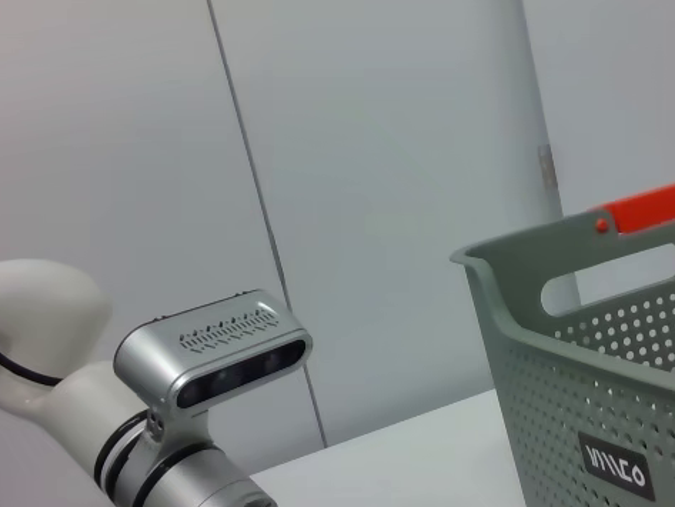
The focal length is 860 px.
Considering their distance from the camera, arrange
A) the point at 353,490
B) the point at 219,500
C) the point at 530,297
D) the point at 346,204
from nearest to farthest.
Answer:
the point at 219,500 < the point at 530,297 < the point at 353,490 < the point at 346,204

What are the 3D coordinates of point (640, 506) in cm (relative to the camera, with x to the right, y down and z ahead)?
(14.1, 11.8, 39.9)

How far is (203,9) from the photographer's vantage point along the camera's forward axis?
79.8cm

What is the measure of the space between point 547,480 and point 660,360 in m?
0.157

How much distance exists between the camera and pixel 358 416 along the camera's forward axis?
0.877 meters

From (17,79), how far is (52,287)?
0.296m

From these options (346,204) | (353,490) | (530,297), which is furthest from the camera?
(346,204)

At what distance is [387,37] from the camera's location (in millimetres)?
844

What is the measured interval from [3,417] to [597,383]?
1.842ft

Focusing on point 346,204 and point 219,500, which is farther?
point 346,204

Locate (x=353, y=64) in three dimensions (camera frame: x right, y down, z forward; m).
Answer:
(0.015, -0.182, 0.839)

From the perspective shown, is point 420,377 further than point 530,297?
Yes

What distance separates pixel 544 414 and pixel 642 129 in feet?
1.182

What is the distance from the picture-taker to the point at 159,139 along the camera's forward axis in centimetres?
79.9

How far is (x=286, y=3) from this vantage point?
32.14 inches

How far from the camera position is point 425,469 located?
28.74 inches

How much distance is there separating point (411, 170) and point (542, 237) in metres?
0.308

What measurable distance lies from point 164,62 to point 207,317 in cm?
39.1

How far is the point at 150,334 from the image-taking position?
0.459m

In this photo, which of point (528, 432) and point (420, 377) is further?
point (420, 377)

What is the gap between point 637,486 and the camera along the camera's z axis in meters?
0.396

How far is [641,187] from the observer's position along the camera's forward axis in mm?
758

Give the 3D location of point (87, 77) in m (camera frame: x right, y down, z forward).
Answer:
(-0.219, -0.154, 0.779)
